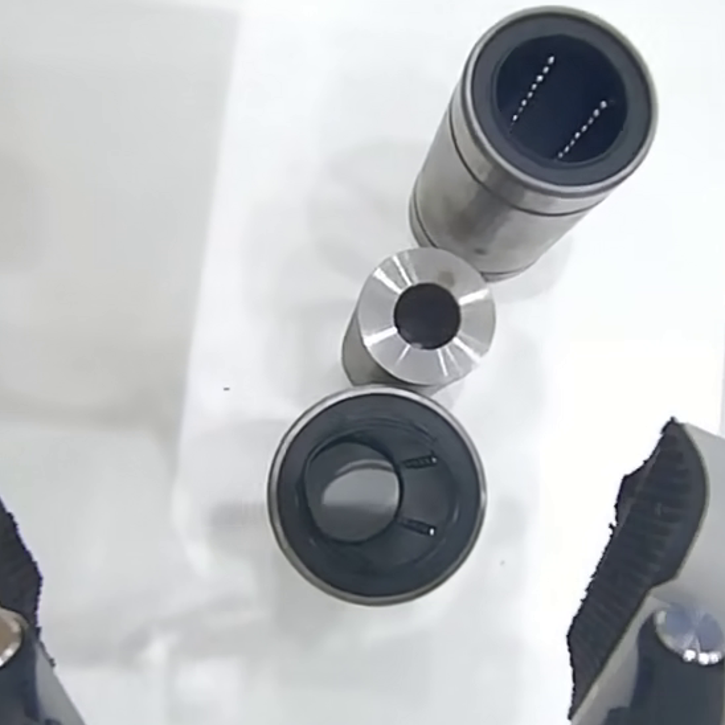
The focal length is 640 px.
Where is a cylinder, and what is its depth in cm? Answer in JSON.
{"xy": [549, 121], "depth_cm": 18.9}
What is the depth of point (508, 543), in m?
0.215
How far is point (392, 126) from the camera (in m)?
0.222
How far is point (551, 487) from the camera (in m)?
0.217
